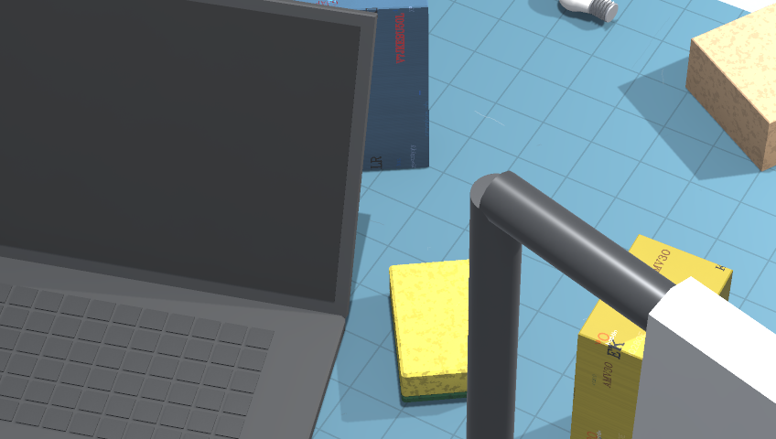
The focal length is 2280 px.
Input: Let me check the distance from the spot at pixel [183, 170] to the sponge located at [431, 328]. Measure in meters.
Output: 0.20m
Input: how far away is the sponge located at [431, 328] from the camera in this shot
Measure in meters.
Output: 1.55m
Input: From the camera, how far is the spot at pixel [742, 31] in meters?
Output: 1.69m
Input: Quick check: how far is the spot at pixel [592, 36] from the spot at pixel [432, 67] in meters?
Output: 0.13m
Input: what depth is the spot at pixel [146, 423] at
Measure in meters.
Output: 1.52m
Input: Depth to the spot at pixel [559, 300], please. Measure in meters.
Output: 1.60m
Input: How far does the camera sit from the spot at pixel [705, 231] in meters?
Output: 1.64m
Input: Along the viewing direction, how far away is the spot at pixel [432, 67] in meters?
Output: 1.75m
